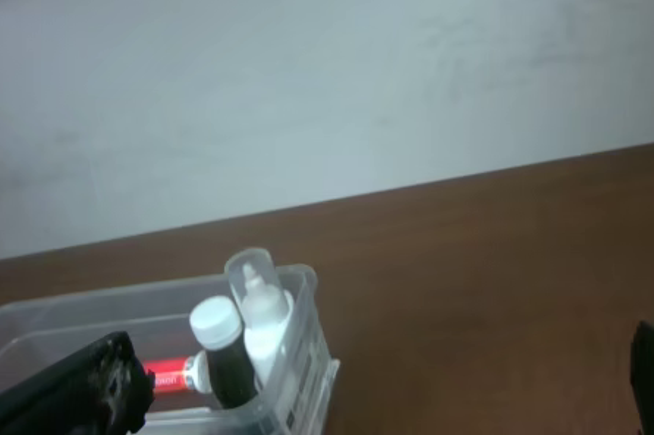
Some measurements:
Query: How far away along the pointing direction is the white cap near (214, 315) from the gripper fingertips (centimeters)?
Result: Only counting the approach direction, the white cap near (214, 315) is forward of the fingertip plane by 16.6 centimeters.
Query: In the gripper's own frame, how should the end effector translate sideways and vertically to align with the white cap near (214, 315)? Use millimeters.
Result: To center the white cap near (214, 315) on the tool axis, the gripper moves 96 millimeters left and 131 millimeters down.
